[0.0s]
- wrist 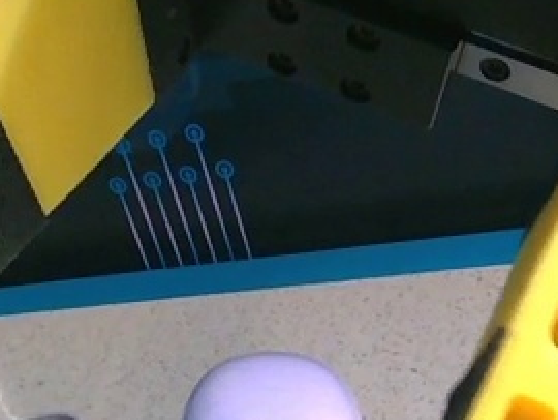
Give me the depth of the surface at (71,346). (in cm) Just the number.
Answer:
71.3
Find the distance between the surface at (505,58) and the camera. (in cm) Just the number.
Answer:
14.8
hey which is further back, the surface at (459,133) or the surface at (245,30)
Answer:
surface at (459,133)
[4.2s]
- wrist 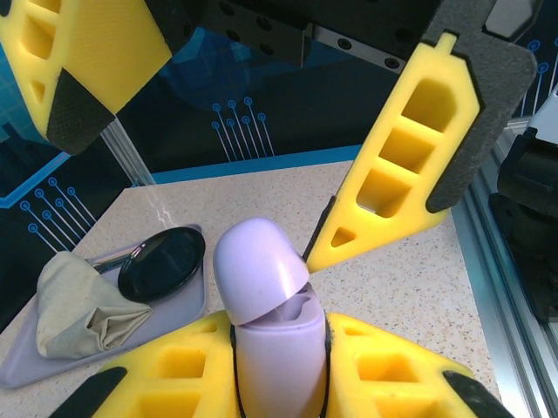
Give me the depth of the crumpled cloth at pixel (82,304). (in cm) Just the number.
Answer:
51.1
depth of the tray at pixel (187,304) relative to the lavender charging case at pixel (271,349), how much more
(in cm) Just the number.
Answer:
41.5
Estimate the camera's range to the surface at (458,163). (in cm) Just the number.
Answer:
7.7
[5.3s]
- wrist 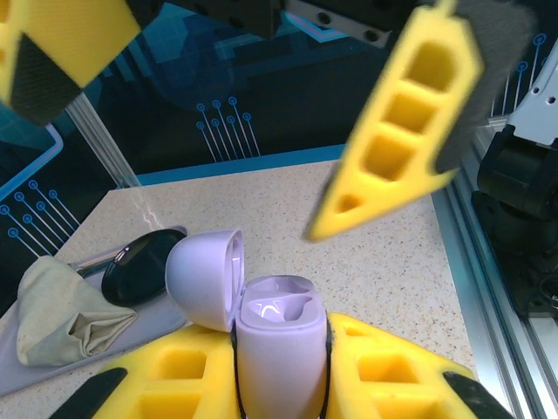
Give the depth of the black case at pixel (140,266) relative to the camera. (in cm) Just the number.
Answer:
54.4
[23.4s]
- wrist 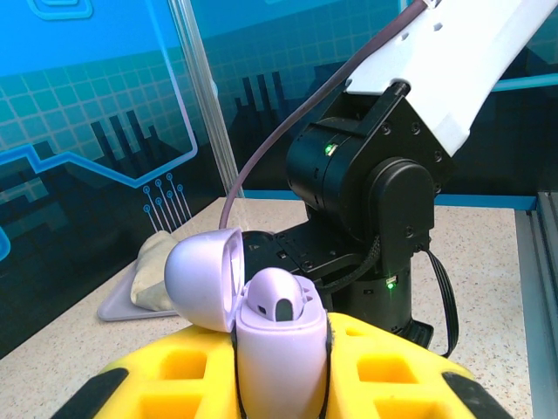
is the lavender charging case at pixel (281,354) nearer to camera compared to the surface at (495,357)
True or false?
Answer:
true
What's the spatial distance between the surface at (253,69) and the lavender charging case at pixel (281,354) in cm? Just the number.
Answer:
83.1
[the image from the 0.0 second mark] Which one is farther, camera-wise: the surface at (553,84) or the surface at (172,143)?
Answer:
surface at (172,143)
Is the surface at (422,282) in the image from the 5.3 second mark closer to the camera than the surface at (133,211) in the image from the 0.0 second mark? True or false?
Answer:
true
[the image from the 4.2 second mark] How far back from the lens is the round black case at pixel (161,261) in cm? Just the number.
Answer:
55.4
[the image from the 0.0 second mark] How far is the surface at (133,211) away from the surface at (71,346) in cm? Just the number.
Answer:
15.0
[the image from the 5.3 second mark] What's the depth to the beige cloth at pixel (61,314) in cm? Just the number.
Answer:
49.4
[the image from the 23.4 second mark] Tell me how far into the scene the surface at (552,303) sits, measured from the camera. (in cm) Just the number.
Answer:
42.2
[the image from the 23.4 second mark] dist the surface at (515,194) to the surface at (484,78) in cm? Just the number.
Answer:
61.1
